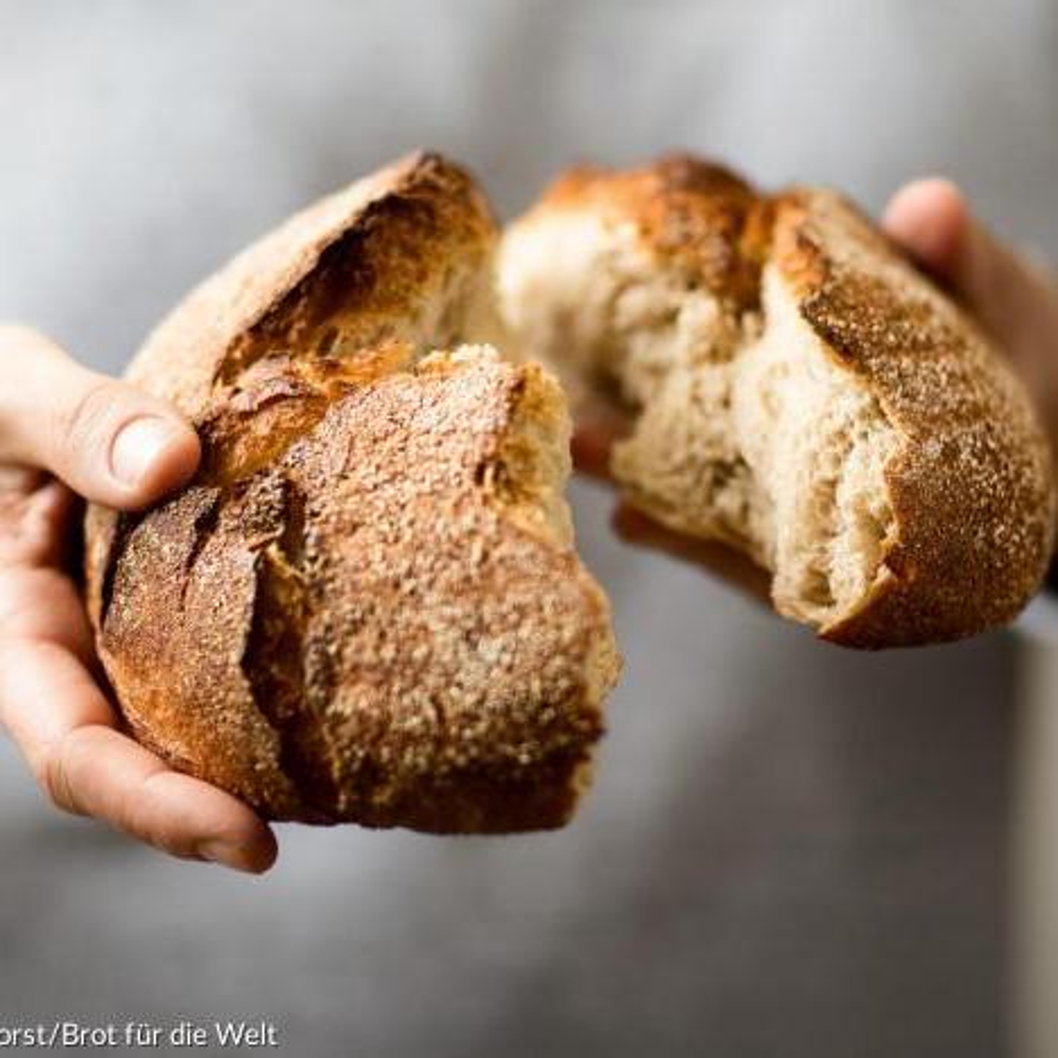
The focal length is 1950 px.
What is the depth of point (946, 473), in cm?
41.2
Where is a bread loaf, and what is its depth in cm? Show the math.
Pixel: (358, 534)
Edge pixels: (337, 195), (385, 826)
Size in pixels = sqrt((385 - 337)^2 + (826 - 195)^2) = 633 px
Physical size: about 12.5 cm
Distance from the camera = focal length * physical size / size in pixels = 1950 * 12.5 / 633 = 38.5 cm
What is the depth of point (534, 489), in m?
0.385
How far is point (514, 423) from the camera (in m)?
0.384
